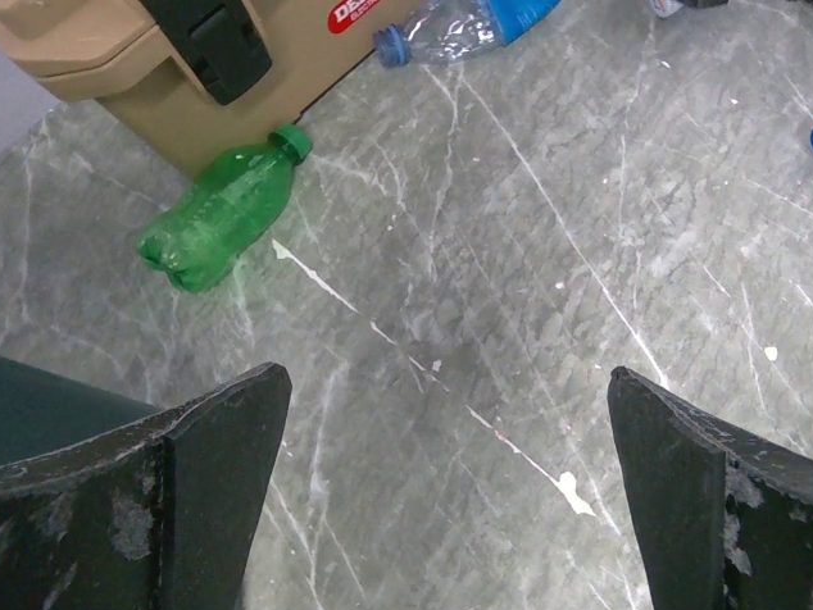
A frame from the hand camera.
What would a ruler say the green bottle is, lengthwise?
15.8 centimetres
